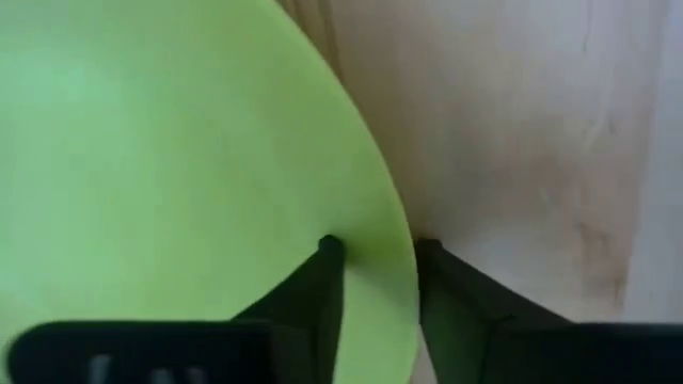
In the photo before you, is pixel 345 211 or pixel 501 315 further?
pixel 345 211

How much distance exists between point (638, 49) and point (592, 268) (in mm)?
49

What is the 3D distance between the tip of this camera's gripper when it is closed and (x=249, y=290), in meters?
0.045

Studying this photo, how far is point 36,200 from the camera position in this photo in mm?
113

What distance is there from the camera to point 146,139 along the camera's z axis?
10.0 centimetres

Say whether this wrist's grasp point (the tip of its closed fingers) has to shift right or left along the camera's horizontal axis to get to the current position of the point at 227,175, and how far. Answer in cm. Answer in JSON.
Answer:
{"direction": "left", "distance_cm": 4.5}

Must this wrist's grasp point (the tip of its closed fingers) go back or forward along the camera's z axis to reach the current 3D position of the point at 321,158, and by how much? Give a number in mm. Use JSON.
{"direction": "back", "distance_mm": 22}

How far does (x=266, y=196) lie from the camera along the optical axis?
0.099 m

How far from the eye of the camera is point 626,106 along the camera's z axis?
0.221 ft

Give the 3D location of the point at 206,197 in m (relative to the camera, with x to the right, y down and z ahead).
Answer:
(-0.042, 0.001, 0.104)

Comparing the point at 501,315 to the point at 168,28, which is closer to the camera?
the point at 501,315

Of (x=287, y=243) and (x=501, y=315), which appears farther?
(x=287, y=243)

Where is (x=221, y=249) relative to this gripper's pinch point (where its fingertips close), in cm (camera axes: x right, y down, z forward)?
(-5.1, -0.1, 0.1)

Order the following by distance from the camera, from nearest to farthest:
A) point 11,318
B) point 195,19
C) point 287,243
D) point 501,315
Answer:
point 501,315, point 195,19, point 287,243, point 11,318

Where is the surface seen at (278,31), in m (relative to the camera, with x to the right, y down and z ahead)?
(-0.016, -0.037, 0.078)

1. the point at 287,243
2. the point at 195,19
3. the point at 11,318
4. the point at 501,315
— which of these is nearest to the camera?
the point at 501,315

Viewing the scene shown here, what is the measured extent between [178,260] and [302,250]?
4.5 centimetres

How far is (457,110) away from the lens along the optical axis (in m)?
0.078

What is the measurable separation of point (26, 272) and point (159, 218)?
0.198 feet

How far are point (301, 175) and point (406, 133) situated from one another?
0.096 feet

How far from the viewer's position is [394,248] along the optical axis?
0.091m

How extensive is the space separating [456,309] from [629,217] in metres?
0.045

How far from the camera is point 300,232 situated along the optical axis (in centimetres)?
10.1

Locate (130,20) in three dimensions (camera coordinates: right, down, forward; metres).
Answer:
(-0.055, -0.045, 0.088)

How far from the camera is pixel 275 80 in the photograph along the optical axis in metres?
0.082

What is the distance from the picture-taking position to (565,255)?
0.276 ft
